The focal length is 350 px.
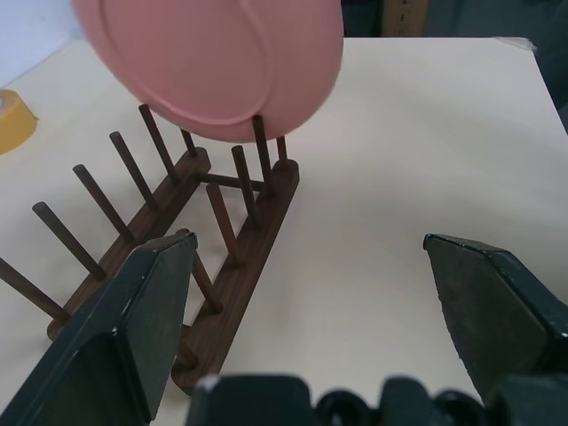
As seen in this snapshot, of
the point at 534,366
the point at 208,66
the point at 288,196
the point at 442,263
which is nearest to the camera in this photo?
the point at 534,366

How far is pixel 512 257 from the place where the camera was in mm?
75

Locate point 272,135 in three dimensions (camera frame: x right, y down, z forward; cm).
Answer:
(-0.8, -5.8, 25.5)

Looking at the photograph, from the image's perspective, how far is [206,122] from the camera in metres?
0.250

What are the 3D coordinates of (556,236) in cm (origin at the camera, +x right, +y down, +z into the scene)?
(20.0, 1.6, 25.3)

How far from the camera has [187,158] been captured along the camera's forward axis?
334mm

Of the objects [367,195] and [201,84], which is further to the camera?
[367,195]

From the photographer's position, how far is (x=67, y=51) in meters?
0.607

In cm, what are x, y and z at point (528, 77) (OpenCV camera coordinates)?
(28.0, -15.7, 39.2)

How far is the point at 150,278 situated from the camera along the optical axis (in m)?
0.070

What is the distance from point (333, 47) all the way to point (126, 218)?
227 mm

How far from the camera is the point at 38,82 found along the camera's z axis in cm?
52.9

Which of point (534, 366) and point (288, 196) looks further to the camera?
point (288, 196)

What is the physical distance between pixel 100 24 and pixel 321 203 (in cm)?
20.0

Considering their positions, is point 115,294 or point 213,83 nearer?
point 115,294

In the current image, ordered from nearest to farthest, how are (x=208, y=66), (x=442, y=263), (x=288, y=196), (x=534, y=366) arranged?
(x=534, y=366) < (x=442, y=263) < (x=208, y=66) < (x=288, y=196)

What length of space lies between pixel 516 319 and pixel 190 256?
80 millimetres

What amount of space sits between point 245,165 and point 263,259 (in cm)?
7.3

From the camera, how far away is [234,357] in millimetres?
217

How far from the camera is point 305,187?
1.032 ft

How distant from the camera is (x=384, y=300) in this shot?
0.763 feet

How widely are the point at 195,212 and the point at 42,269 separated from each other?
130mm
